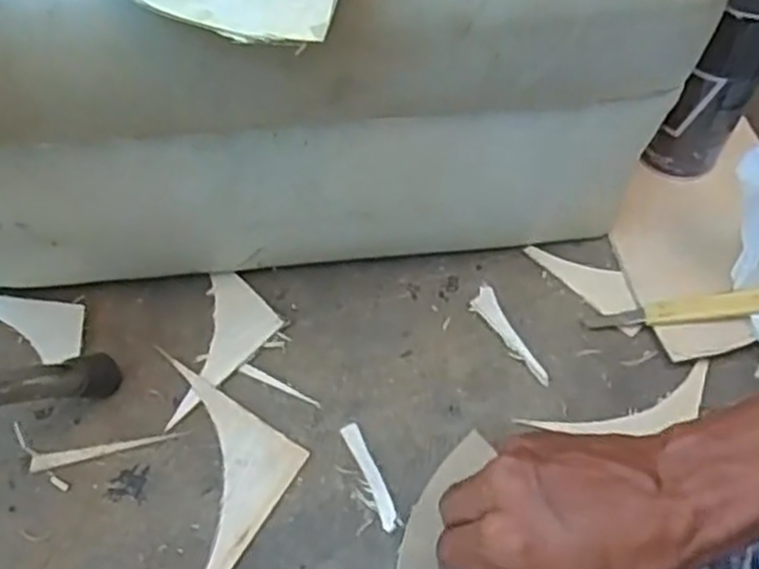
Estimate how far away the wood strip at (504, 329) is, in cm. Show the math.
Opposite edges: (480, 286), (545, 387)
True size ≈ 8.7 cm
Size in pixels = √((545 − 480)² + (387 − 286)²) = 120 px
Focal length ≈ 770 px
Depth = focal length × true size ÷ size in pixels = 770 × 8.7 ÷ 120 = 55.8 cm
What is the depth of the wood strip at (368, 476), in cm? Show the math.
Opposite edges: (347, 424), (395, 530)
True size ≈ 7.7 cm
Size in pixels = √((395 − 347)² + (530 − 424)²) = 116 px
Depth = focal length × true size ÷ size in pixels = 770 × 7.7 ÷ 116 = 51.1 cm
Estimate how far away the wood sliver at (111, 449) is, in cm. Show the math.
Opposite edges: (26, 451), (180, 436)
True size ≈ 10.7 cm
Size in pixels = √((180 − 26)² + (451 − 436)²) = 155 px
Depth = focal length × true size ÷ size in pixels = 770 × 10.7 ÷ 155 = 53.2 cm
